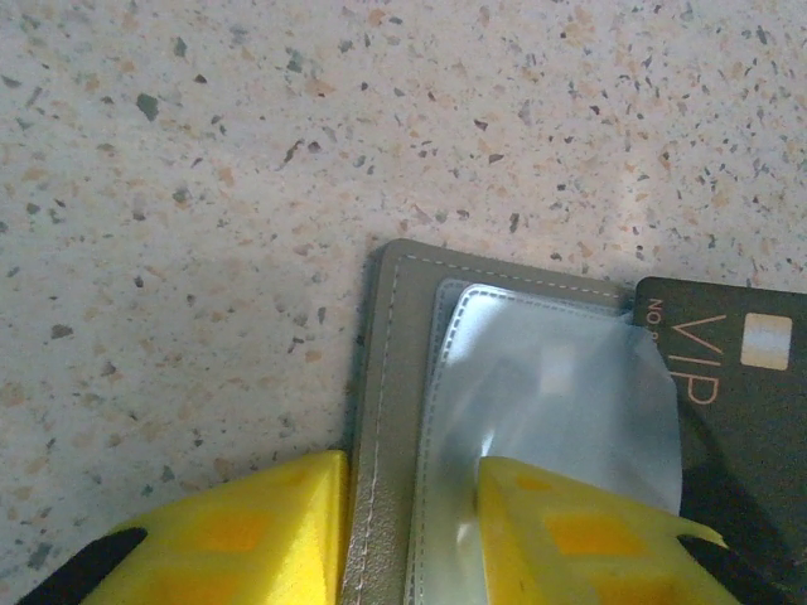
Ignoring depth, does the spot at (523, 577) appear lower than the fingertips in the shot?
Yep.
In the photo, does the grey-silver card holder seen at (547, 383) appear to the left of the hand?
Nope
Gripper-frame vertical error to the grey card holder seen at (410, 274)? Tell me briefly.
Go 34 millimeters up.
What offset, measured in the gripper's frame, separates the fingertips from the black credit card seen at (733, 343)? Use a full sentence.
The fingertips need to go 69 millimeters right, 18 millimeters up and 22 millimeters forward.
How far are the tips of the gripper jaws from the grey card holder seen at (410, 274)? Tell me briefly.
I estimate 40 millimeters.
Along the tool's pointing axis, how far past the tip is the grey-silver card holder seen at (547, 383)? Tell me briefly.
Something like 17 millimeters.
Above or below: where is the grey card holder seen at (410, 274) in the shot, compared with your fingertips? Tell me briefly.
In the shot, the grey card holder seen at (410, 274) is above the fingertips.
